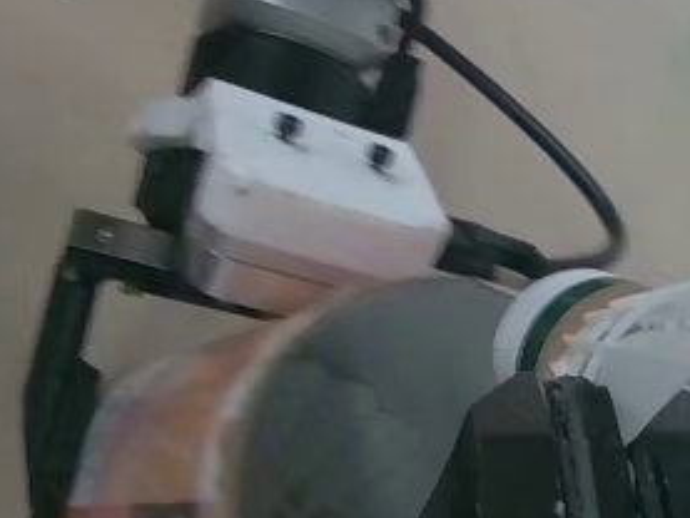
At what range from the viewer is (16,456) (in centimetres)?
26.0

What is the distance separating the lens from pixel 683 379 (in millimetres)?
91

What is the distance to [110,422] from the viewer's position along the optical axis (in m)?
0.211

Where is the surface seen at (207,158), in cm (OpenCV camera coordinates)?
(-2.4, -1.8, 18.6)

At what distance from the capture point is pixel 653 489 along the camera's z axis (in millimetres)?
68

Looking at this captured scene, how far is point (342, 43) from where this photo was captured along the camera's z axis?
244mm

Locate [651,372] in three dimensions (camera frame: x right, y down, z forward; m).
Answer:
(0.029, 0.011, 0.090)

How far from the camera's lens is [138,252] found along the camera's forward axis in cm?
22.2

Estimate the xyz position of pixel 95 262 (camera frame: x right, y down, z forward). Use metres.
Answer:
(-0.054, 0.001, 0.224)

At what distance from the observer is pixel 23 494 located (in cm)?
25.4

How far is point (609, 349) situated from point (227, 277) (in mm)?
105

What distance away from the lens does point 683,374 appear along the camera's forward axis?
91 mm

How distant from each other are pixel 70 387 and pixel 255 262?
0.067 meters

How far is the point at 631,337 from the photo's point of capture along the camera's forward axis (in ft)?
0.316
